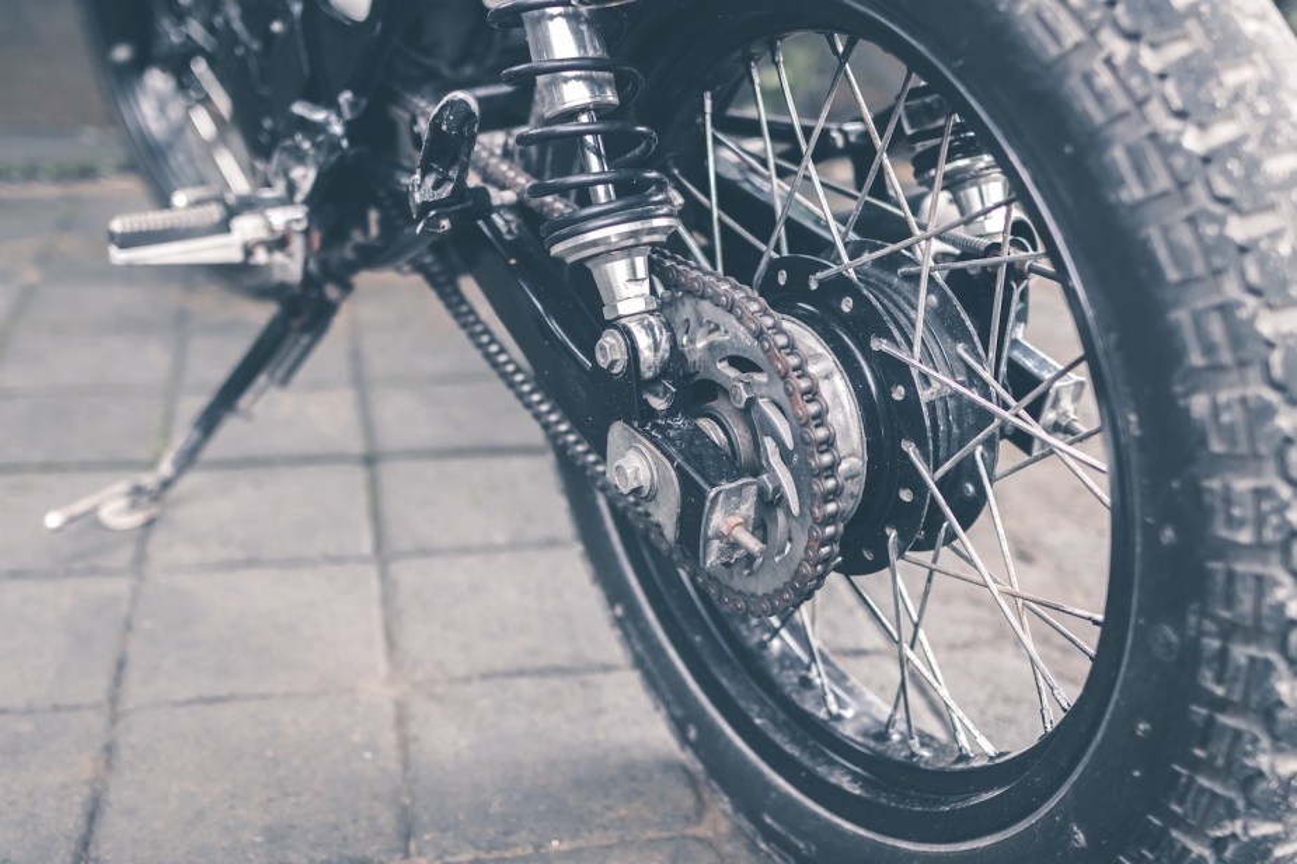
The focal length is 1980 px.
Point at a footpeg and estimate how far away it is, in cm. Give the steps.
Pixel: (216, 234)
Endpoints: (108, 236), (304, 233)
Size in pixels = sqrt((304 - 108)^2 + (236 - 233)^2) = 196 px
True size: about 12.9 cm
Depth = focal length * true size / size in pixels = 1980 * 12.9 / 196 = 130.3 cm
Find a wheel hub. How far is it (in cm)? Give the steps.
Pixel: (893, 396)
Endpoints: (849, 247), (935, 544)
Size in pixels = sqrt((935 - 849)^2 + (544 - 247)^2) = 309 px
True size: about 15.4 cm
Depth = focal length * true size / size in pixels = 1980 * 15.4 / 309 = 98.7 cm
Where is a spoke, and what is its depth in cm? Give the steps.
Pixel: (1013, 582)
Endpoints: (979, 450), (1052, 728)
Size in pixels = sqrt((1052 - 979)^2 + (728 - 450)^2) = 287 px
True size: about 14.5 cm
Depth = focal length * true size / size in pixels = 1980 * 14.5 / 287 = 100.0 cm
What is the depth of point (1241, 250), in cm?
82.5
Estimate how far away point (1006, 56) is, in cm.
86.1
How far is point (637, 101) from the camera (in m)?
1.092
